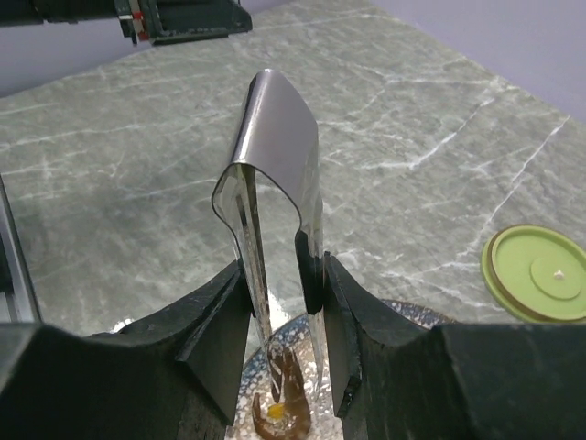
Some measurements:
To line up sideways with the lime-green lid located at (534, 268), should the gripper move to the left or to the right? Answer: Right.
in this photo, which way does the large speckled grey plate located at (294, 334) have to slide to end up at the lime-green lid located at (534, 268): right or left? Answer: Right.
